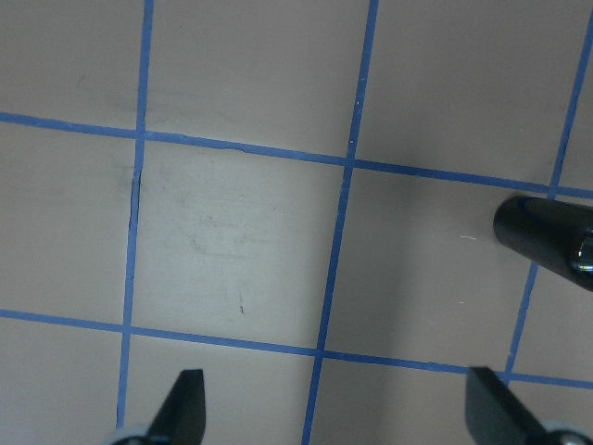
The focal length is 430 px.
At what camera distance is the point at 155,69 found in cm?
47.6

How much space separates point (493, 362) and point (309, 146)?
35.6 centimetres

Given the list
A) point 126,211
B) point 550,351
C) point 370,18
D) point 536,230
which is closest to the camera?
point 536,230

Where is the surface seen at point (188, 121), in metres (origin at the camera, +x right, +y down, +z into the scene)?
(-0.127, -0.113, 0.487)

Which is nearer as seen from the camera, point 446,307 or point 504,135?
point 504,135

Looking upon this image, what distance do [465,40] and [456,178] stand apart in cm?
15.2

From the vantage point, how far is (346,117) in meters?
0.487

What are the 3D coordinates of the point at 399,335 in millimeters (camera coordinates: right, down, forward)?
(124, 141, 534)

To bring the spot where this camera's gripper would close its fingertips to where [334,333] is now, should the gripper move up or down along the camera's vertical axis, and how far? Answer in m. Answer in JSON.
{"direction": "down", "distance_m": 0.080}

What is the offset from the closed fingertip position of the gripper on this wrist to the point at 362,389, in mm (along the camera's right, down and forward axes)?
(67, 156, 387)

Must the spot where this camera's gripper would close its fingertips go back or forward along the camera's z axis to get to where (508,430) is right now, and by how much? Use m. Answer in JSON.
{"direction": "back", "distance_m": 0.045}

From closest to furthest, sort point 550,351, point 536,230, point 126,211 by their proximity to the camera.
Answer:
1. point 536,230
2. point 126,211
3. point 550,351

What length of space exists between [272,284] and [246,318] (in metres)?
0.055

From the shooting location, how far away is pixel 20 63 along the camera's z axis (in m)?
0.474

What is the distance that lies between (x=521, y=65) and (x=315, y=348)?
0.408 metres

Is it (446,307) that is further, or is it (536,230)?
(446,307)

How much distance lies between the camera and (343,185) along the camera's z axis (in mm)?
501

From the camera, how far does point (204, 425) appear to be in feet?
0.483

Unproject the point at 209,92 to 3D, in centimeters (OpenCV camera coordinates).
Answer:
(-10.2, -14.5, 48.1)

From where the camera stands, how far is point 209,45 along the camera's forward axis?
1.549 ft

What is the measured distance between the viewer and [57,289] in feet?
1.709

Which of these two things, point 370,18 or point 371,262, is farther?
point 371,262

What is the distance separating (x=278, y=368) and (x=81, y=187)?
323mm

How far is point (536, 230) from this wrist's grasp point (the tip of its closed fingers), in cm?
34.3

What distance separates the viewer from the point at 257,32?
47.0 centimetres

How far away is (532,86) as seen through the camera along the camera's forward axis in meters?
0.482

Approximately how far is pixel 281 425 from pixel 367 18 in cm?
50.4
